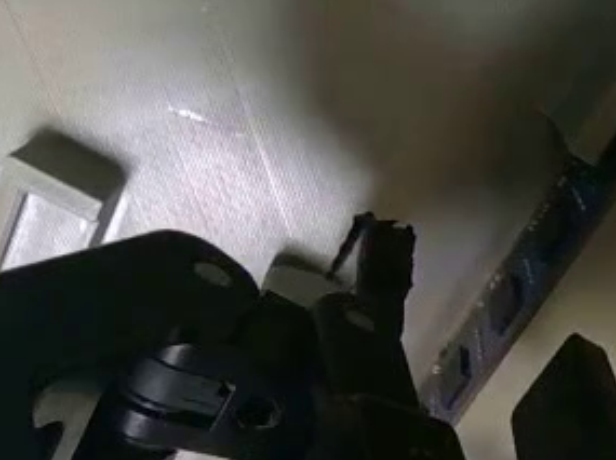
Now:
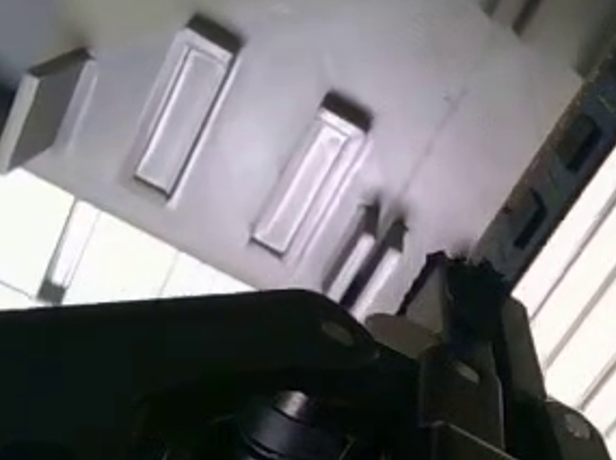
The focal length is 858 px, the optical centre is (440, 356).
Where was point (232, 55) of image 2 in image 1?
[104, 200]
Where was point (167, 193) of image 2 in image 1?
hidden
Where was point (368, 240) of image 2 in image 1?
out of view
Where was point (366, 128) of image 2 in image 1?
hidden
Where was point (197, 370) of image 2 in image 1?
on the gripper
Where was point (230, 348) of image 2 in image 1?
on the gripper
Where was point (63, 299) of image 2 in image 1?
out of view
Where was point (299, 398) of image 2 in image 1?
on the gripper
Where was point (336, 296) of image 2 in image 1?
out of view
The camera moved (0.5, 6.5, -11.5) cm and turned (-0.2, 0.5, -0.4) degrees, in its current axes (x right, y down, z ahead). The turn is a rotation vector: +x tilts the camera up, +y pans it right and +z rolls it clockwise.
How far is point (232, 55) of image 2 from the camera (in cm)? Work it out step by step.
In image 1: (104, 200)
Lens distortion: small
Without the rotation = (104, 200) rotated by (0.2, -0.5, 0.4) degrees = (96, 194)
Disparity in y = 194 - 55 = 139 px
Pixels from centre = 194 - 356 = -162 px
Depth = (focal length · move down - pixels from centre · move ahead) / disparity = (858 · 6.5 - (-162) · (-11.5)) / 139 = (5577 - 1863) / 139 = 3714 / 139 = 26.7 cm
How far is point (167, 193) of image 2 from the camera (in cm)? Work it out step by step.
In image 1: hidden, so can't triangulate
Estimated depth ≈ 28.6 cm
